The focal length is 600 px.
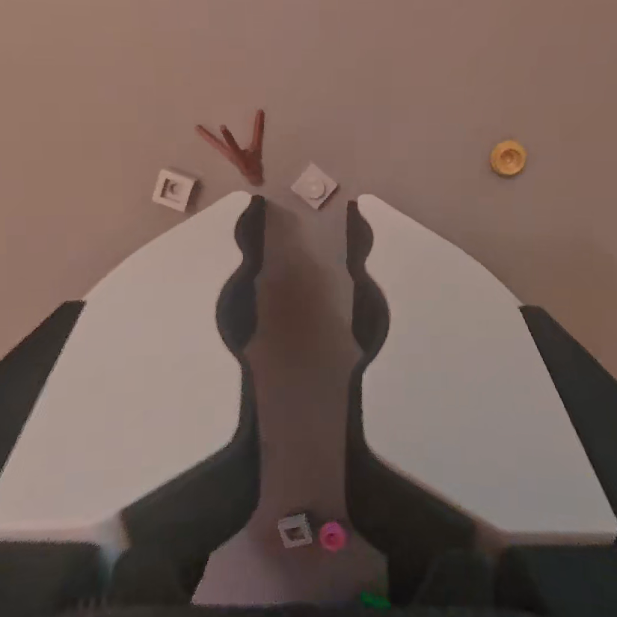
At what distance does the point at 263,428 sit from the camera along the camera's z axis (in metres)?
0.171

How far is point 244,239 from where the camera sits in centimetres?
11.4

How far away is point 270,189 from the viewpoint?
143 millimetres

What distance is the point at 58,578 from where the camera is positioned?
2.41 inches

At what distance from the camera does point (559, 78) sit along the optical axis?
0.431 feet

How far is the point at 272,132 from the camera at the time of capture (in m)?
0.138

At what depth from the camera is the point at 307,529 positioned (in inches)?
7.05

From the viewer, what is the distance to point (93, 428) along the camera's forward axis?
0.075 metres
